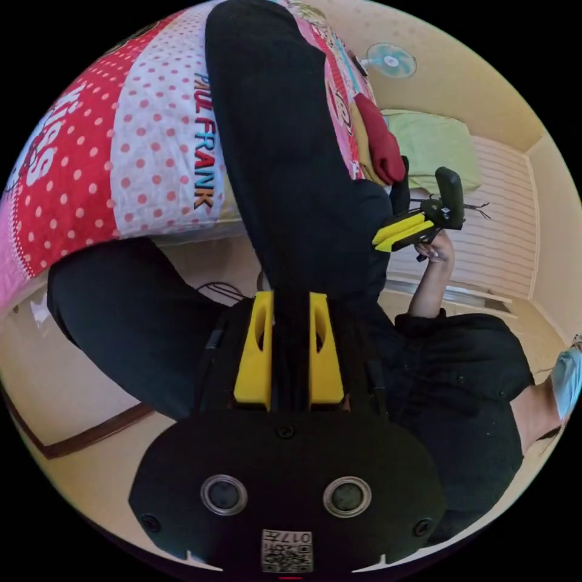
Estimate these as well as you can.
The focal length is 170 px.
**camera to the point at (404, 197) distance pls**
The distance between the lens and the point at (404, 197) is 78.8 cm.

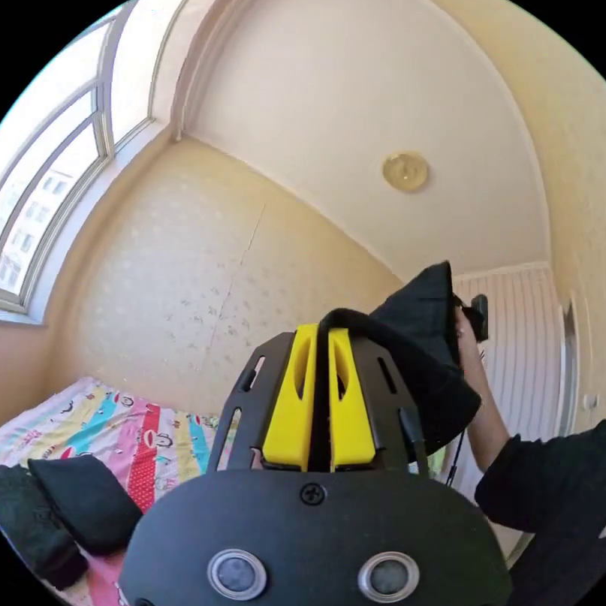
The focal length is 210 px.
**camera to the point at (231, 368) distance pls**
The distance between the lens and the point at (231, 368) is 182.6 cm.

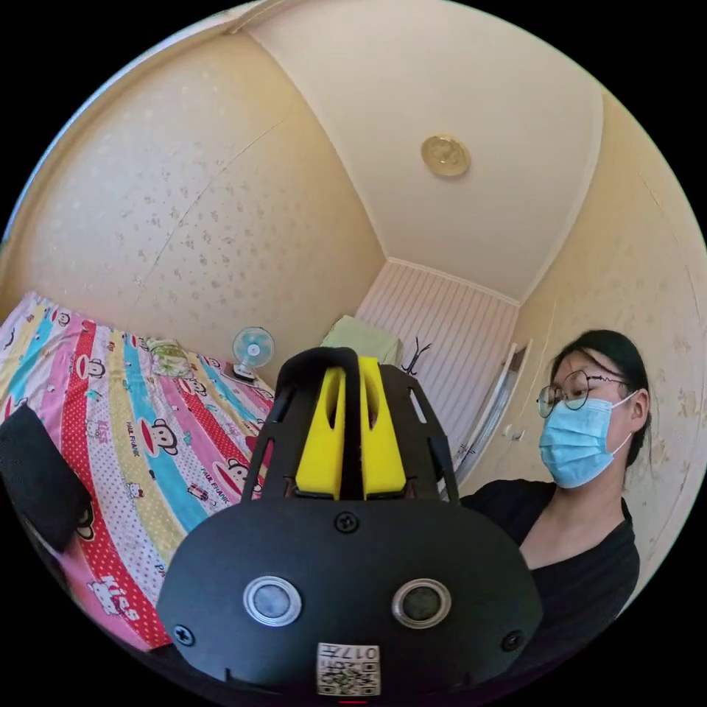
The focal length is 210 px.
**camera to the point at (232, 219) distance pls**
The distance between the lens and the point at (232, 219) is 123.7 cm.

